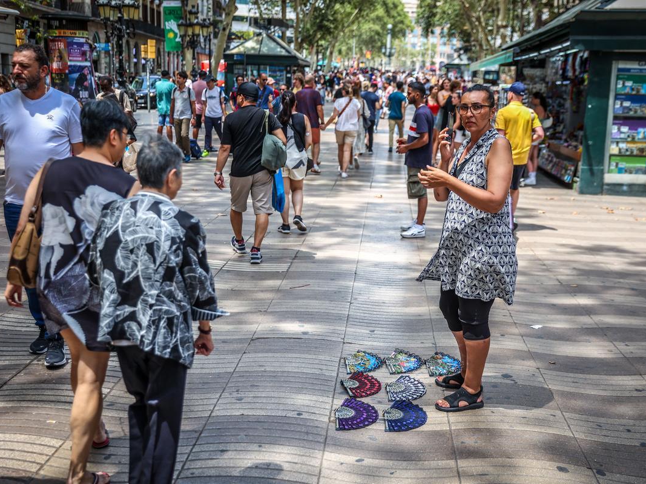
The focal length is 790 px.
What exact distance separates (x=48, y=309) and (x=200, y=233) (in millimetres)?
821

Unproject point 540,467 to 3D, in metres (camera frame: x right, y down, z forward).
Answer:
(1.04, 1.08, 3.74)

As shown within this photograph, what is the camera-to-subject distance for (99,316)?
3.18 meters

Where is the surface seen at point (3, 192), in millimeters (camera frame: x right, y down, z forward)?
(-4761, -744, 11742)

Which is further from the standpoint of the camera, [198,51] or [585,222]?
[198,51]

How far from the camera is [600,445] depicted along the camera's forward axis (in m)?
4.01

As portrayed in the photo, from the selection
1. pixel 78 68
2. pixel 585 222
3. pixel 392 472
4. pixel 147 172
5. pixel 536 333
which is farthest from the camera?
pixel 78 68

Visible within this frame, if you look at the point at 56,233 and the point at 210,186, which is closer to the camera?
the point at 56,233

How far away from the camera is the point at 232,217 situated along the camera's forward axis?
318 inches

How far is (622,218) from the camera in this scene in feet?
36.8

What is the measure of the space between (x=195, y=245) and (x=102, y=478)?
118 centimetres

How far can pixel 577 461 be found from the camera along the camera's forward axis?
3820mm

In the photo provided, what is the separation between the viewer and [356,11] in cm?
5720

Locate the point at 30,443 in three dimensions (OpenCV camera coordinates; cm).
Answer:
(-144, 99, 387)

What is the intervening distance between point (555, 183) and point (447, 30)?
47.5 meters

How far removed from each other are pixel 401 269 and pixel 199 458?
4.34 metres

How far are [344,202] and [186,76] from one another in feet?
19.9

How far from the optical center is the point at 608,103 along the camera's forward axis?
13095 millimetres

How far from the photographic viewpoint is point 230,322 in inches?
233

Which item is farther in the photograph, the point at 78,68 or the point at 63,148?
the point at 78,68

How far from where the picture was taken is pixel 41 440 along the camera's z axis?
3910 mm

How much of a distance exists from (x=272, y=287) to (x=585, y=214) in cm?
632

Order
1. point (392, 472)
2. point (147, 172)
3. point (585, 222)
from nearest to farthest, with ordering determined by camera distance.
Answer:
point (147, 172) < point (392, 472) < point (585, 222)
